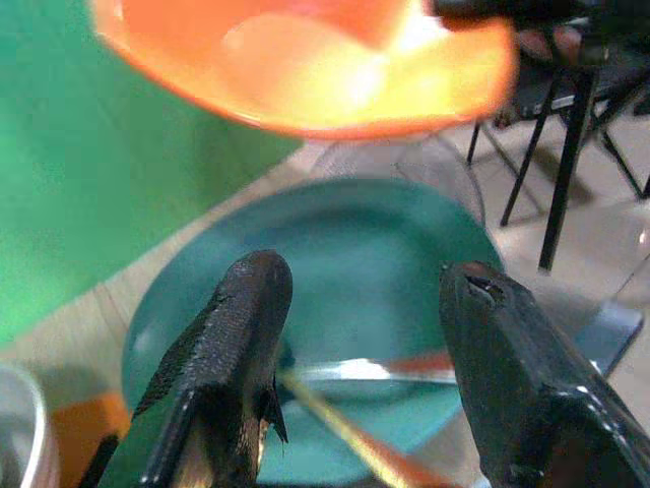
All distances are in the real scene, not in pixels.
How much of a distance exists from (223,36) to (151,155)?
18.6 cm

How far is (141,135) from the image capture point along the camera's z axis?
1.144ft

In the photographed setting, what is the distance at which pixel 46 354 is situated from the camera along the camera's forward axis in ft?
1.075

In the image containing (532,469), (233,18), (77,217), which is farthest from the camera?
(77,217)

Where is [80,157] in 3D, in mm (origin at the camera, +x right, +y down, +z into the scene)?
(-199, -73, 327)

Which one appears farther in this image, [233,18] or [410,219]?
[410,219]

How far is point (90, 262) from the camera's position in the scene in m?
0.363

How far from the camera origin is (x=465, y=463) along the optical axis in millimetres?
177

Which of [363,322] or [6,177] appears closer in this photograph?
[363,322]

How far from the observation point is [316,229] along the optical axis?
0.973 ft

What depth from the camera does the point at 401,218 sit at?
0.269m

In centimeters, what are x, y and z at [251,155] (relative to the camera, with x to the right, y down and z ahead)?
(-8.1, -9.5, 42.5)

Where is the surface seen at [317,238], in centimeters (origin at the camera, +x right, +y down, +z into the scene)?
(-0.9, -0.7, 29.4)

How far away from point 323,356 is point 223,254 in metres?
0.113

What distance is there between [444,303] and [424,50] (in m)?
0.151

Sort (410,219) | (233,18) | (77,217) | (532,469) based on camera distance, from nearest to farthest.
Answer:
(532,469) → (233,18) → (410,219) → (77,217)

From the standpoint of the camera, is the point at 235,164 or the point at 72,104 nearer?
the point at 72,104

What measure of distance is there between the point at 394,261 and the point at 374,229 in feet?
0.093

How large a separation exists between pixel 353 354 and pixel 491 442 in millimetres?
156

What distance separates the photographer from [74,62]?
0.299 metres

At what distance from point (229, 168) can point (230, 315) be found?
0.365 meters

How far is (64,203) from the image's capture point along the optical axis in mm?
333

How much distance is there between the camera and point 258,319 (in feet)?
0.235
